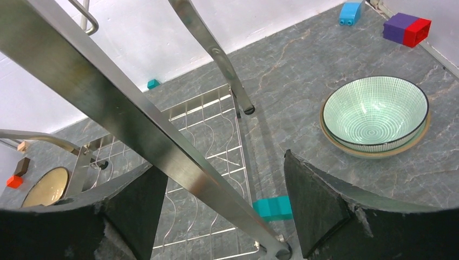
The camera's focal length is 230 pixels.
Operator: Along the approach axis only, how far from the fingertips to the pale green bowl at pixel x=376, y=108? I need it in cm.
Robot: 14.6
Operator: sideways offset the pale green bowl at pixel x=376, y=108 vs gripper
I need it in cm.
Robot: right: 20.8
